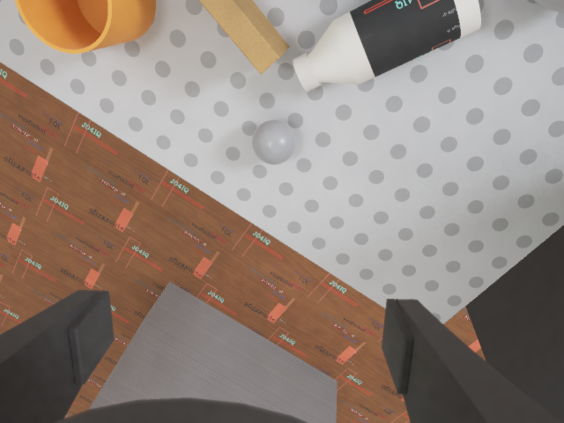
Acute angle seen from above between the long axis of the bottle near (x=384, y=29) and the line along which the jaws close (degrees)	28°
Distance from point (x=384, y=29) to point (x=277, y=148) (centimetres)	13 centimeters
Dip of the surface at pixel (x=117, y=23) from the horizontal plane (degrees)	90°
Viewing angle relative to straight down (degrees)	28°
